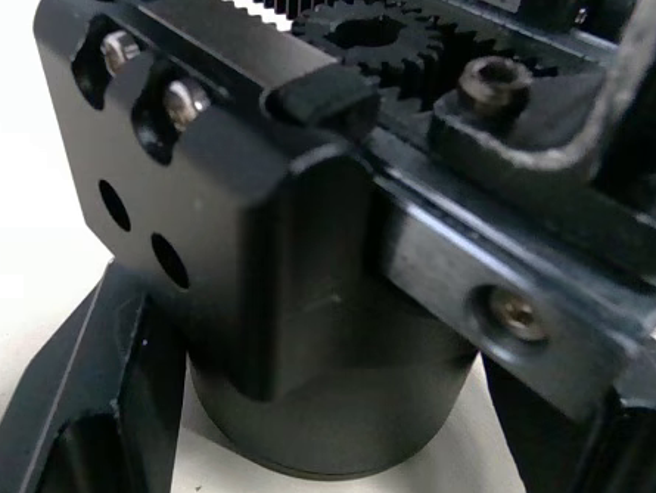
How much distance separates the camera from the spot at (217, 487)? No need to be exact. Answer: 9 cm
How much distance separates the camera from the spot at (596, 461)? No need to be exact. Answer: 7 cm
How much distance separates the camera from the spot at (457, 462)? No need to be exact. Answer: 10 cm
